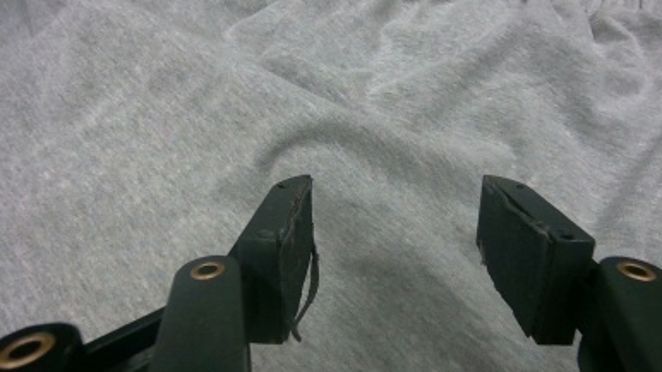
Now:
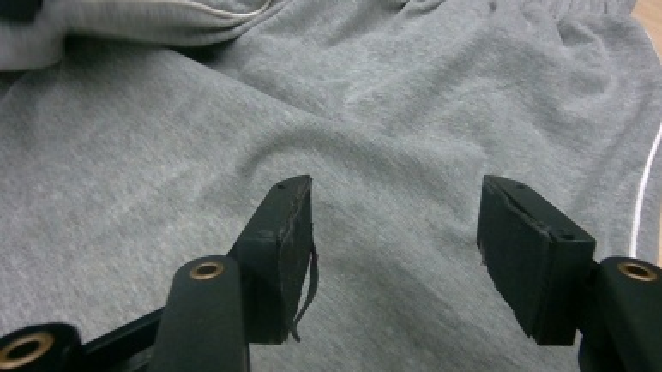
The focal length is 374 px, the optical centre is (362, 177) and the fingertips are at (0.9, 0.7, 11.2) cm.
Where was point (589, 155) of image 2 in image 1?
[622, 159]
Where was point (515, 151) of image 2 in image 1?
[545, 153]
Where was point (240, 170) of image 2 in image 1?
[259, 163]
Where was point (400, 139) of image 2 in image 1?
[426, 136]
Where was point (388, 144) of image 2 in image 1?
[416, 141]
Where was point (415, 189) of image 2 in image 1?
[442, 189]
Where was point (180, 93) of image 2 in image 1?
[194, 77]
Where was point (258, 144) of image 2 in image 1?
[278, 137]
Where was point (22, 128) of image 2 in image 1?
[23, 107]
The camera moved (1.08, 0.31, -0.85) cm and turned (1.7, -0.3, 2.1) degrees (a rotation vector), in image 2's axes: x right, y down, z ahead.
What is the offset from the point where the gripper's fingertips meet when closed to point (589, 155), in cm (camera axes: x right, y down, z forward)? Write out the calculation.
Same point in image 1: (622, 159)
Lens distortion: small
Corrected for the turn = (622, 159) rotated by (-1.7, 0.3, -2.1) degrees = (624, 160)
Disparity in x = 624 − 589 = 35 px
Pixels from centre = 624 − 362 = 262 px
Depth = (focal length × move right − pixels from centre × move ahead) / disparity = (374 × 1.08 − 262 × (-0.85)) / 35 = (403.92 − (-222.7)) / 35 = 626.62 / 35 = 17.9 cm
Right of the camera = (x − centre x) × depth / focal length = (589 − 362) × 17.9 / 374 = 10.9 cm
Down from the camera = (y − centre y) × depth / focal length = (155 − 177) × 17.9 / 374 = -1.1 cm
Offset = (right, down, depth) − fingertips = (10.9, -1.1, 17.9) − (0.9, 0.7, 11.2) = (10.0, -1.8, 6.7) cm
Between the fingers? no
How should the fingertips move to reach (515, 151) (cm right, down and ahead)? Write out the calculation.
Same point in image 1: (545, 153)
Lens distortion: small
Corrected for the turn = (545, 153) rotated by (-1.7, 0.3, -2.1) degrees = (546, 157)
Disparity in x = 546 − 515 = 31 px
Pixels from centre = 546 − 362 = 184 px
Depth = (focal length × move right − pixels from centre × move ahead) / disparity = (374 × 1.08 − 184 × (-0.85)) / 31 = (403.92 − (-156.4)) / 31 = 560.32 / 31 = 18.1 cm
Right of the camera = (x − centre x) × depth / focal length = (515 − 362) × 18.1 / 374 = 7.4 cm
Down from the camera = (y − centre y) × depth / focal length = (151 − 177) × 18.1 / 374 = -1.3 cm
Offset = (right, down, depth) − fingertips = (7.4, -1.3, 18.1) − (0.9, 0.7, 11.2) = (6.5, -2.0, 6.9) cm
Between the fingers? no
